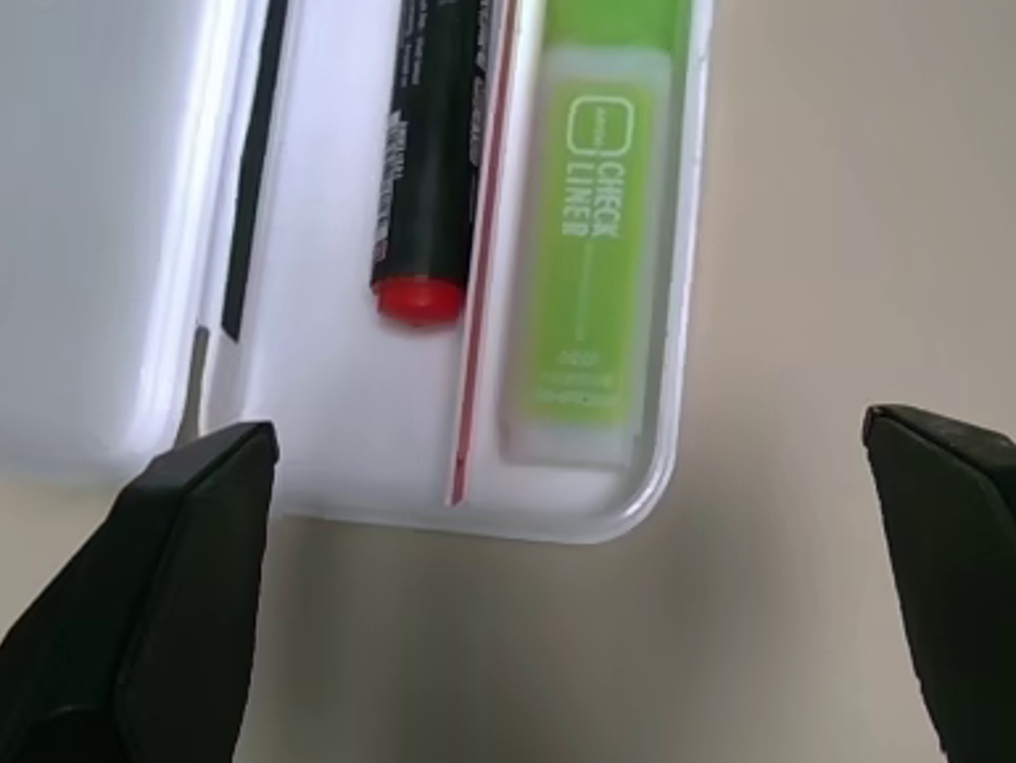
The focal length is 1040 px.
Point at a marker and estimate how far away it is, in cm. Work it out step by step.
Pixel: (431, 170)
Edges: (400, 45), (487, 53)
Size in pixels = √((487 − 400)² + (53 − 45)²) = 87 px
Actual size ≈ 1.6 cm
Depth = focal length × actual size / size in pixels = 1040 × 1.6 / 87 = 19.1 cm
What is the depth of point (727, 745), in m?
0.179
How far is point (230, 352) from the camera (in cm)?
19.5
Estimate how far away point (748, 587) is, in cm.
18.4
